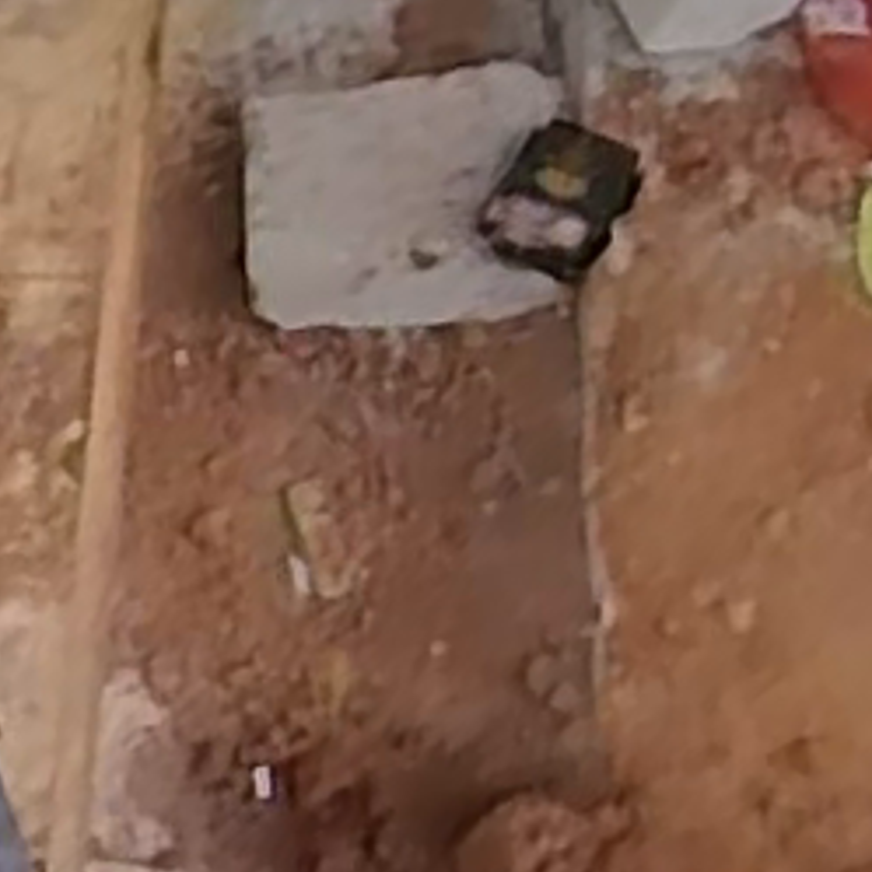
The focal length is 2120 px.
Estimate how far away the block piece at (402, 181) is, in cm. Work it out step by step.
Opposite edges: (243, 110), (562, 110)
True size ≈ 20.0 cm
Size in pixels = 562 - 243 = 319 px
Depth = focal length × true size / size in pixels = 2120 × 20.0 / 319 = 132.9 cm
